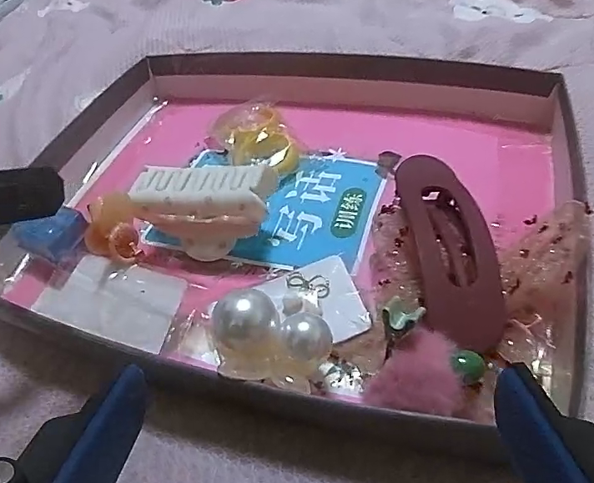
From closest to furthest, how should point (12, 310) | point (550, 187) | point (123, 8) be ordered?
point (12, 310) → point (550, 187) → point (123, 8)

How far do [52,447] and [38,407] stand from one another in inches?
5.95

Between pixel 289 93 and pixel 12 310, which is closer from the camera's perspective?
pixel 12 310

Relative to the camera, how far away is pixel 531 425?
92mm

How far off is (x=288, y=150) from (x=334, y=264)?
3.66 inches

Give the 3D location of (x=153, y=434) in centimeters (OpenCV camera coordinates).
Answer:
(-5.9, 7.9, 19.4)

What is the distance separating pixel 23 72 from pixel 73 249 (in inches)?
13.46

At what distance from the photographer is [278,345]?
177mm

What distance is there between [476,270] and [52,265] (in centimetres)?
22.9

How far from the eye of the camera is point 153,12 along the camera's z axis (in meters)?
0.520

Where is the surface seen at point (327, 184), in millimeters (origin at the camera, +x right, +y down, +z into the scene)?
(17, -31, 281)

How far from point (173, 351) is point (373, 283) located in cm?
9.4

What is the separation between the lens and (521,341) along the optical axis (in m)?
0.175

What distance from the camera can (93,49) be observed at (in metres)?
0.476

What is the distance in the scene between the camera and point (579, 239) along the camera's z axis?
0.178 metres

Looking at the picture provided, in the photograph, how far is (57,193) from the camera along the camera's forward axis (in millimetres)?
178

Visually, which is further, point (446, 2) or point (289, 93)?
point (446, 2)

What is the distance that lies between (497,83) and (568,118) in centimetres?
5.8

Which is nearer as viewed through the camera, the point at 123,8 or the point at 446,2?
the point at 446,2

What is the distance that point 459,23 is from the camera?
0.395m

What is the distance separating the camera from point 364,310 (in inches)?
7.91

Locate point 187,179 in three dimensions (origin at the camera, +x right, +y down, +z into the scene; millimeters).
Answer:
(-54, -30, 248)

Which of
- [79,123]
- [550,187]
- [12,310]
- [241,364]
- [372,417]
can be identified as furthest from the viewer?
[79,123]
